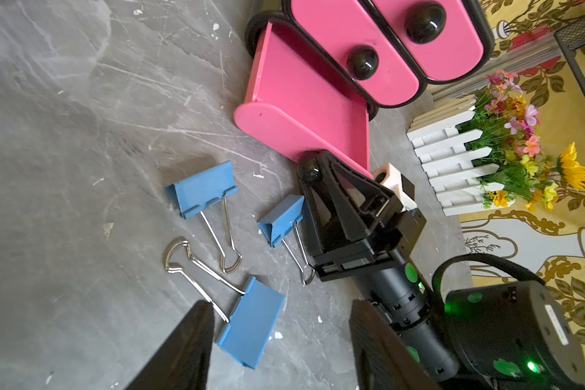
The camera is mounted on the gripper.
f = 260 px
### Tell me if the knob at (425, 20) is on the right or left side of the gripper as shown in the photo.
right

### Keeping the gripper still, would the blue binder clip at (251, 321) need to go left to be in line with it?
nope

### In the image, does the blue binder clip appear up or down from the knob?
down

